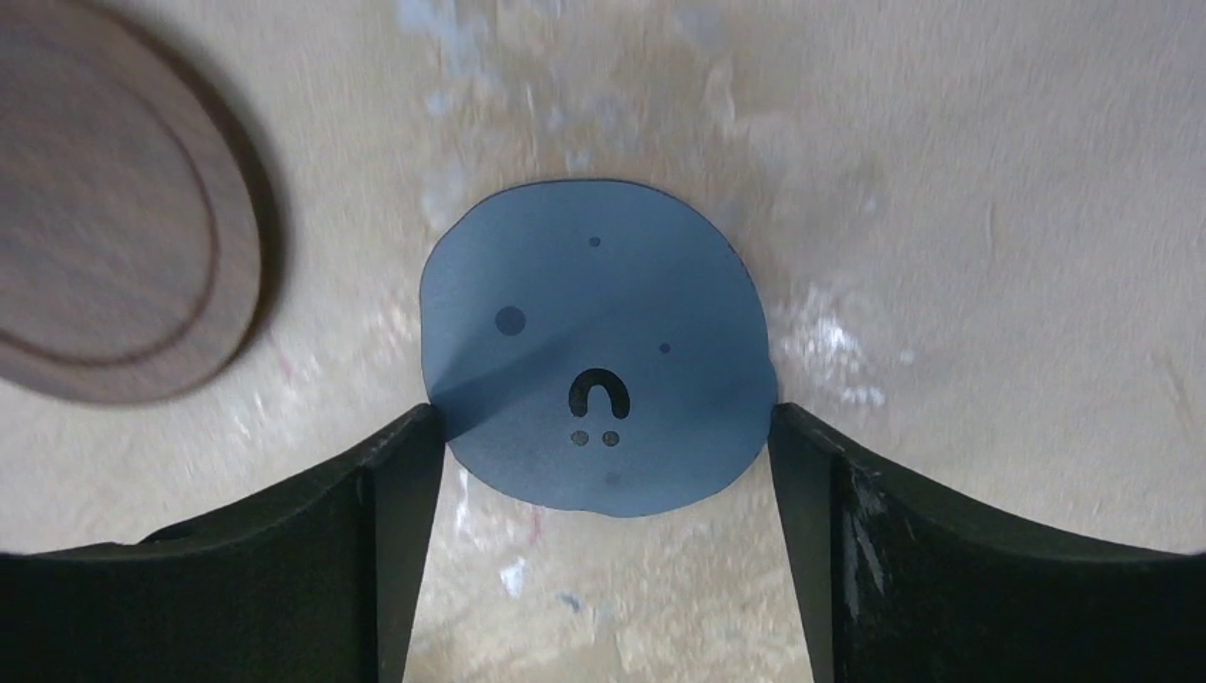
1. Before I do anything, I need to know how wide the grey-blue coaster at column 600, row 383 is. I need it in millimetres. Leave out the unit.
80
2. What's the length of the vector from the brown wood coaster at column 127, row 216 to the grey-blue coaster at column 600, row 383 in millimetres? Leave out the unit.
109
